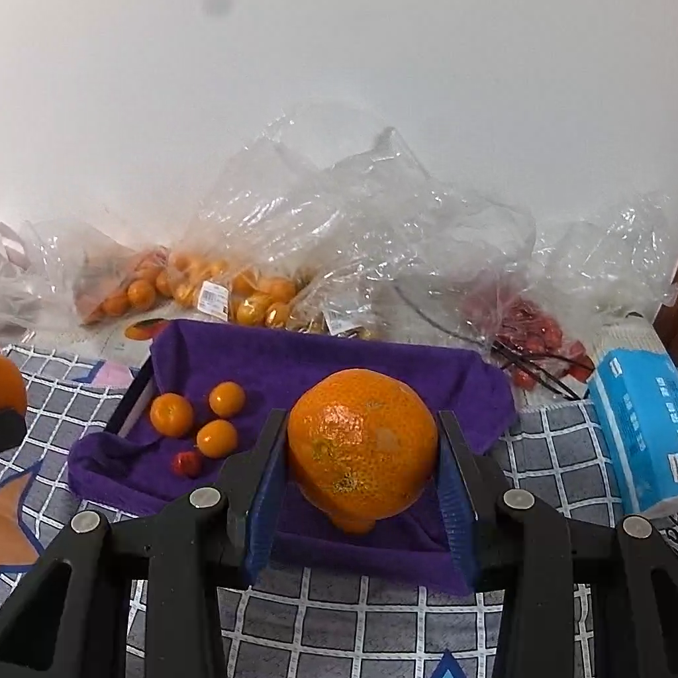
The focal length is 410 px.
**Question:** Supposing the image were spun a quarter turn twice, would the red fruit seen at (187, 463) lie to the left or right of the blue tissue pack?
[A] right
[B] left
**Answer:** [A] right

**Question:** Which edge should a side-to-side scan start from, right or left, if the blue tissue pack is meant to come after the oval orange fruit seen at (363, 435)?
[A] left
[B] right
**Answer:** [A] left

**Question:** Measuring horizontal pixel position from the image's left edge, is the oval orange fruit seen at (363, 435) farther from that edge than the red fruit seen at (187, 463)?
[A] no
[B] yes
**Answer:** [B] yes

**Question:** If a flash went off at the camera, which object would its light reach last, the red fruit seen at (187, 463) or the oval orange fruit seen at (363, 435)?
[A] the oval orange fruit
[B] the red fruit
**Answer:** [B] the red fruit

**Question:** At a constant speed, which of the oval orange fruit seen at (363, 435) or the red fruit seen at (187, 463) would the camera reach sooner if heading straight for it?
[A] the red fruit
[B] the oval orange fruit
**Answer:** [B] the oval orange fruit

